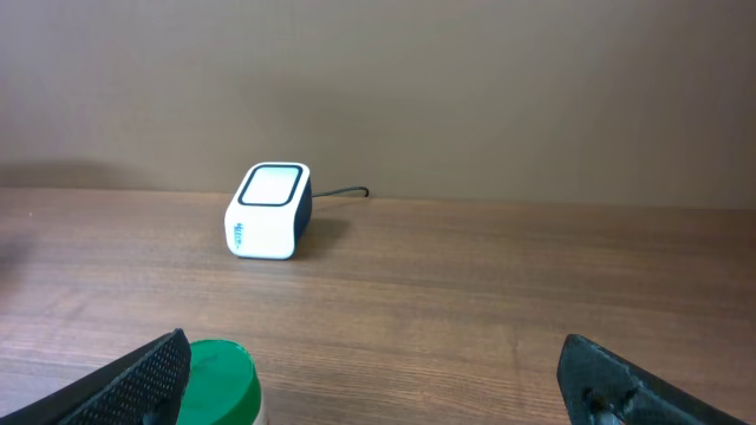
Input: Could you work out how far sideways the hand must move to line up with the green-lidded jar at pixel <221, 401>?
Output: 3.2 inches to the left.
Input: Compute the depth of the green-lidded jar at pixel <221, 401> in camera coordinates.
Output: Roughly 8.0 inches.
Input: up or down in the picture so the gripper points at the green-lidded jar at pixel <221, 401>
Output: Down.
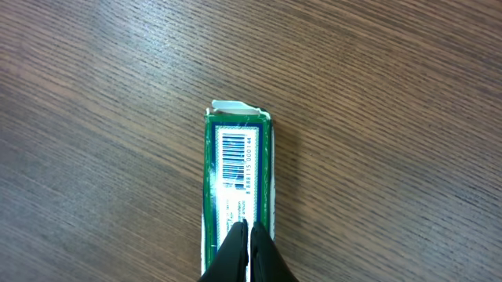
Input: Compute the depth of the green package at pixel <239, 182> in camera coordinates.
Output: Roughly 4.2 inches.
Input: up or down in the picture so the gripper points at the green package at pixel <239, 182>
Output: Up.
